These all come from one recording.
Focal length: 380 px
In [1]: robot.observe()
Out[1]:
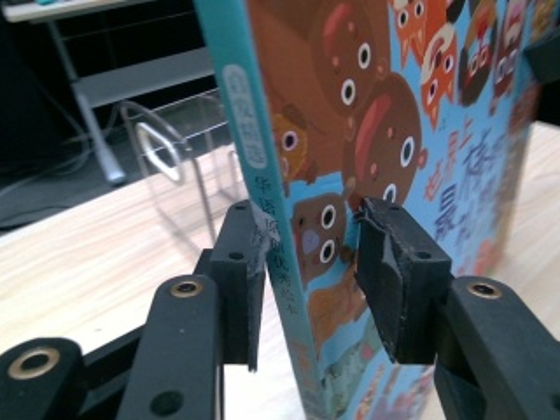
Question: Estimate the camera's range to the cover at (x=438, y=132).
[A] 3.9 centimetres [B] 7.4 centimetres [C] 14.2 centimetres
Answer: C

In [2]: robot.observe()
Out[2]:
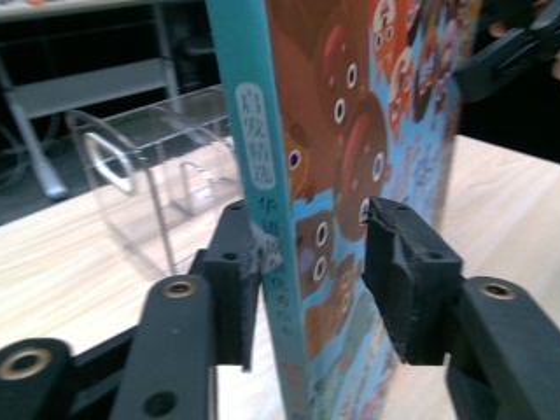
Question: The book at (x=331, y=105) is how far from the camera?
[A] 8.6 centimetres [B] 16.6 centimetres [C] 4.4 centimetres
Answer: A

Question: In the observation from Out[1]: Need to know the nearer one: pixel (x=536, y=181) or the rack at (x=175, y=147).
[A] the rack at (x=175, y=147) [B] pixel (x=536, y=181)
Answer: A

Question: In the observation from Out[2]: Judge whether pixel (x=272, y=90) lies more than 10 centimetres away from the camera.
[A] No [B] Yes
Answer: A

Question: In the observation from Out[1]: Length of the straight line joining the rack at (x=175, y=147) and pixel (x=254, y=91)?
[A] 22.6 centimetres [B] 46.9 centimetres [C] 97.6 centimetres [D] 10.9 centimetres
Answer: A

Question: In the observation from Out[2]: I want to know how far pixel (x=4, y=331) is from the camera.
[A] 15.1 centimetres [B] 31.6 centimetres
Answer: B

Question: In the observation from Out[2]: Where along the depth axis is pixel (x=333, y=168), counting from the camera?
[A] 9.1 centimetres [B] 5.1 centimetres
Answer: A

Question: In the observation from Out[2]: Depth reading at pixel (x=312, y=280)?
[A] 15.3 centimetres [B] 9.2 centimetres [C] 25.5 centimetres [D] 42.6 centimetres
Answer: B

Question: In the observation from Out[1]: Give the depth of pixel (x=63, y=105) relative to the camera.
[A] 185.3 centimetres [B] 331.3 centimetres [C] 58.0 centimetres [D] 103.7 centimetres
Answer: A

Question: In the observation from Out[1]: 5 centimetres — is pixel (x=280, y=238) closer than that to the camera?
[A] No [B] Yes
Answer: A

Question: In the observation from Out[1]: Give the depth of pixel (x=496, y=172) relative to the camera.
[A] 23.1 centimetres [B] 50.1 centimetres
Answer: A

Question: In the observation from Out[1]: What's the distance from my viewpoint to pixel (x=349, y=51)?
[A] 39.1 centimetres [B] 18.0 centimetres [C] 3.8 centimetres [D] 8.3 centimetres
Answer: D

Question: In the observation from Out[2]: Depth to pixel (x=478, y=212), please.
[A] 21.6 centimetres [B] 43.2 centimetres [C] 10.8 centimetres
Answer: B

